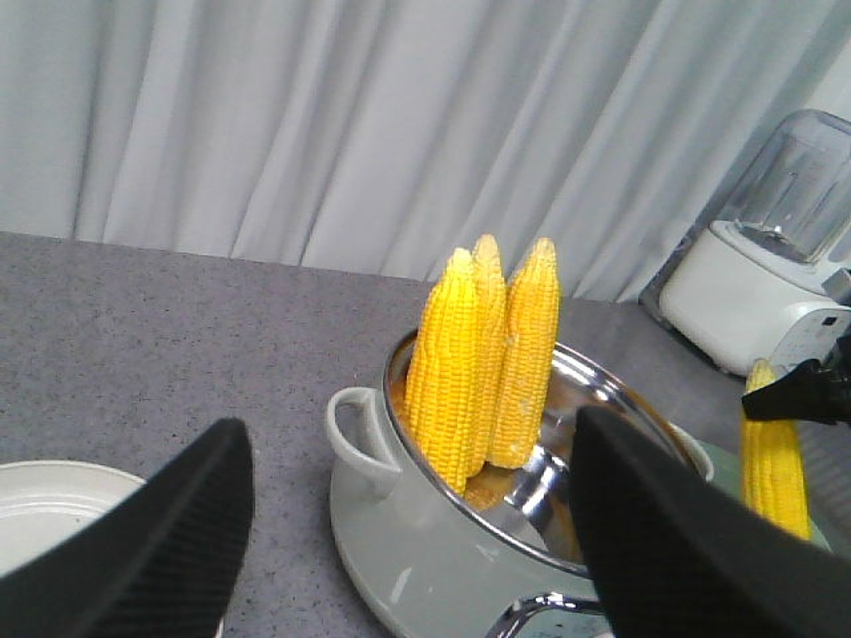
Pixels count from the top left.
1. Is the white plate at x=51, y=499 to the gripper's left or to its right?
left
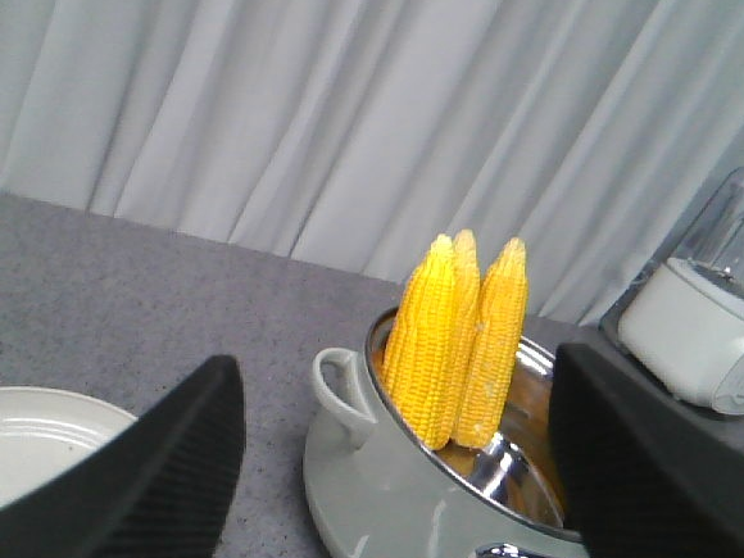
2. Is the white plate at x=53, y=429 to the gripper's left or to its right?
left
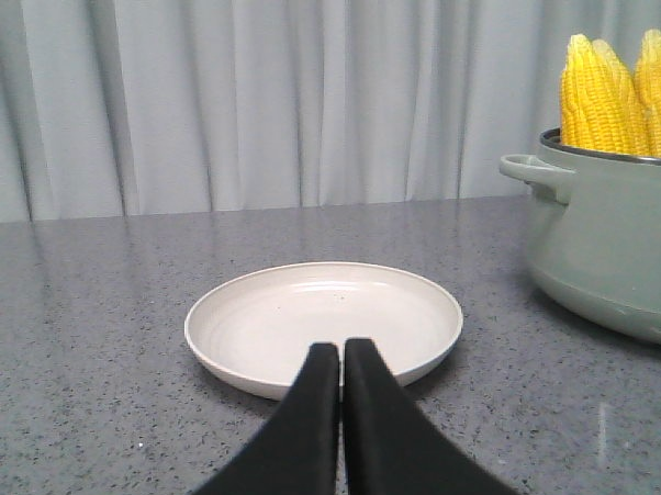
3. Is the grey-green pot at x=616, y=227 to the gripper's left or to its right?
right
